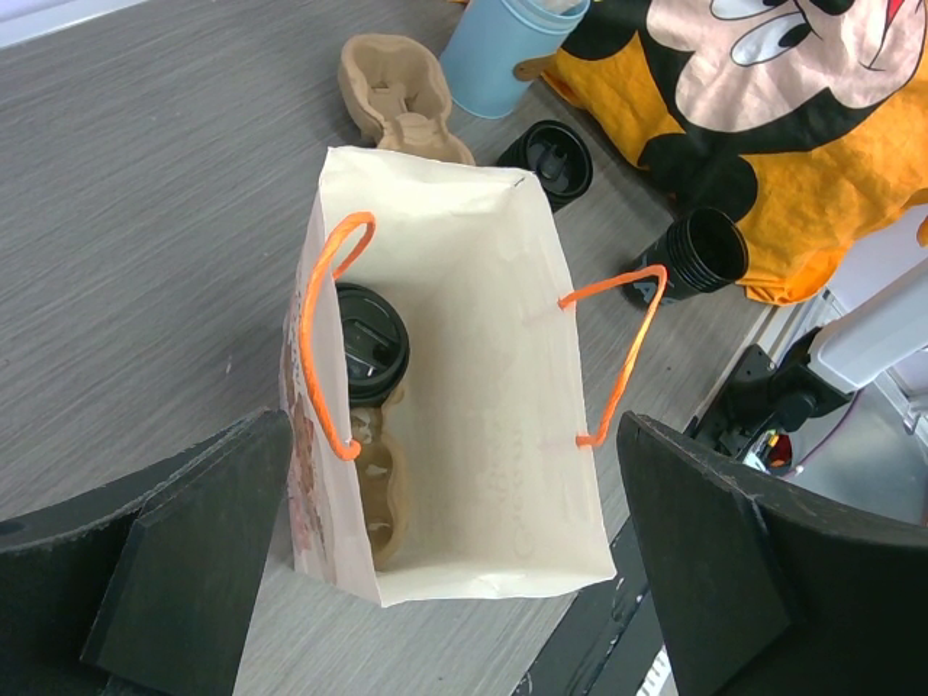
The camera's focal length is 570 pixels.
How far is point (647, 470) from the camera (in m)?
0.127
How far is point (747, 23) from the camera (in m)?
0.590
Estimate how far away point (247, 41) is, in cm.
57.5
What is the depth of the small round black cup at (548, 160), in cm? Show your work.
Physical span ≈ 8.8 cm
Opposite edges: (523, 135), (582, 194)
Span in pixels = √((582 − 523)² + (194 − 135)²) = 83 px
Depth = focal length × physical span / span in pixels = 570 × 8.8 / 83 = 60.4 cm
